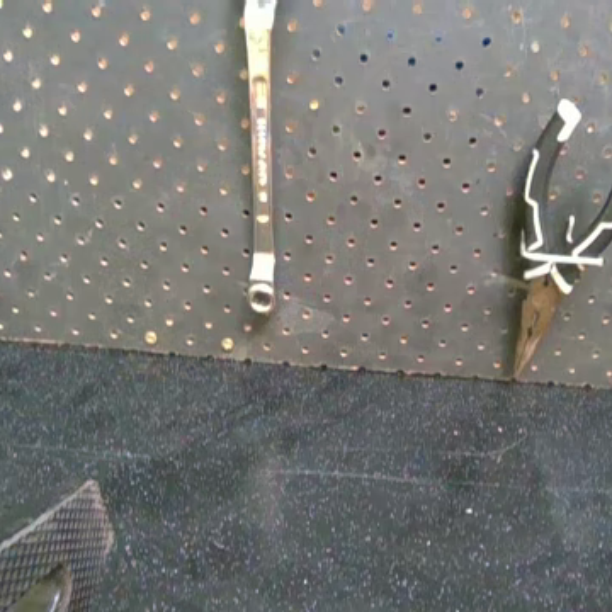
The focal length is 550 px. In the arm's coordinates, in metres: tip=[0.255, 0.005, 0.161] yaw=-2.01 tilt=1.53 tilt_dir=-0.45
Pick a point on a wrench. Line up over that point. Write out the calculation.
Wrench: at (264, 170)
Where the gripper would land: below the image
Gap right in the image ~ -0.069 m
Gap up in the image ~ 0.243 m
Image right, in the arm's axes = (cos(yaw), sin(yaw)) = (cos(-2.01), sin(-2.01)) = (-0.425, -0.905)
Image up, in the arm's axes = (-sin(yaw), cos(yaw)) = (0.905, -0.425)
Move = gap right * image right + gap up * image up = -0.069 * (-0.425, -0.905) + 0.243 * (0.905, -0.425) = (0.249, -0.041) m
Target = tip + move = (0.255, 0.005) + (0.249, -0.041) = (0.504, -0.036) m
Length of the move = sqrt(0.249**2 + (-0.041)**2) = 0.252 m
Already lined up (within 0.02 m)? 0.252 >= 0.02, so no
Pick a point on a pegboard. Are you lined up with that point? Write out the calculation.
Pegboard: at (50, 170)
Where the gripper would land: below the image
Gap right in the image ~ -0.198 m
Gap up in the image ~ 0.246 m
Image right, in the arm's axes = (cos(yaw), sin(yaw)) = (cos(-2.01), sin(-2.01)) = (-0.425, -0.905)
Image up, in the arm's axes = (-sin(yaw), cos(yaw)) = (0.905, -0.425)
Move = gap right * image right + gap up * image up = -0.198 * (-0.425, -0.905) + 0.246 * (0.905, -0.425) = (0.307, 0.075) m
Target = tip + move = (0.255, 0.005) + (0.307, 0.075) = (0.562, 0.080) m
Length of the move = sqrt(0.307**2 + 0.075**2) = 0.316 m
Lined up (within 0.02 m)? 0.316 >= 0.02, so no
